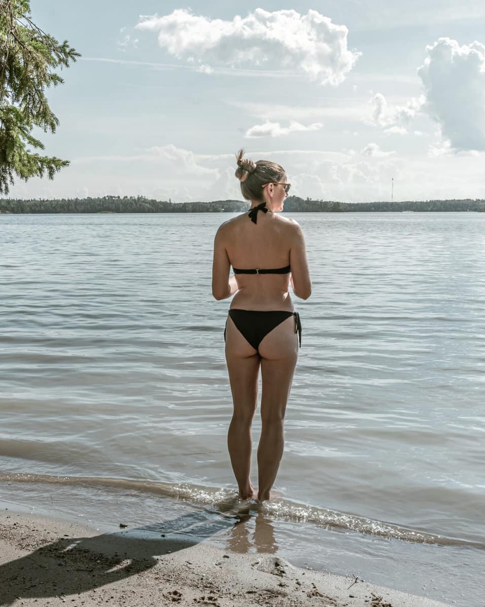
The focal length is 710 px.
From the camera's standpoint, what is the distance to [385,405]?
26.5 ft

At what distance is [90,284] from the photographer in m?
22.0

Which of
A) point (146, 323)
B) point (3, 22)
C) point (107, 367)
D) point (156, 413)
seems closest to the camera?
point (3, 22)

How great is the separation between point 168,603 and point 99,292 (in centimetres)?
1692

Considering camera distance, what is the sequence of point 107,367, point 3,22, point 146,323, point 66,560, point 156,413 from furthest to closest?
1. point 146,323
2. point 107,367
3. point 156,413
4. point 3,22
5. point 66,560

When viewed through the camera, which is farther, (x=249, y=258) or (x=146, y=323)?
(x=146, y=323)

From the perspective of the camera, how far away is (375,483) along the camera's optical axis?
18.6 ft

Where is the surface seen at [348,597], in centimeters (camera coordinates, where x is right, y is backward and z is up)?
(54, -359, -150)

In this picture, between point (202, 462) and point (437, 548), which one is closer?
point (437, 548)

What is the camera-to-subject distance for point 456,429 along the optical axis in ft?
23.4

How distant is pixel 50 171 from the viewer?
722 cm

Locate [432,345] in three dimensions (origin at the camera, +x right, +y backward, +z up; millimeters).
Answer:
(3229, -11997, -711)

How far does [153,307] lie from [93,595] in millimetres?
13453

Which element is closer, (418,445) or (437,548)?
(437,548)

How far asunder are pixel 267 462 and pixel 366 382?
14.4ft

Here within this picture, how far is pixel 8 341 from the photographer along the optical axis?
12.0 meters

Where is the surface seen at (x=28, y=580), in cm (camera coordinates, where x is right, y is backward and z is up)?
(-107, -355, -139)

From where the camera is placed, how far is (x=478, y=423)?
734 cm

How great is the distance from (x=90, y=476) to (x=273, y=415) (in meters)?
1.79

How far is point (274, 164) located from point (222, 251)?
0.67 m

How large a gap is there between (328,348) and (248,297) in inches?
280

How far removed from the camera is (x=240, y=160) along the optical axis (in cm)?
454

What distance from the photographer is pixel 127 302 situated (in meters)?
17.4
